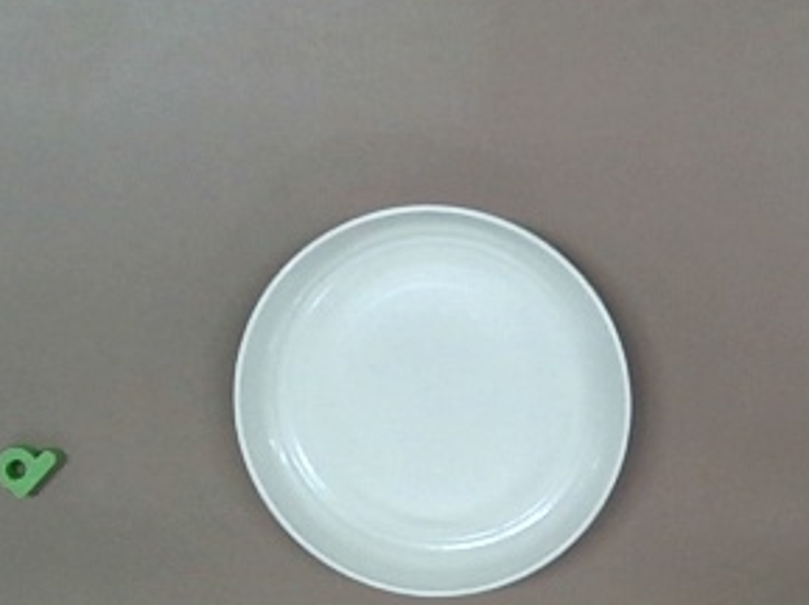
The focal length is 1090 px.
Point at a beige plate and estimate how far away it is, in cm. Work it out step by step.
Position in the image: (435, 399)
Edge pixels: (233, 400), (631, 400)
Apparent size = 631 - 233 = 398 px
Actual size ≈ 20.0 cm
Distance = focal length × actual size / apparent size = 1090 × 20.0 / 398 = 54.8 cm
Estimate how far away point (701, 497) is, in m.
0.568
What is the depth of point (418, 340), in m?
0.556
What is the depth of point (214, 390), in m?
0.569
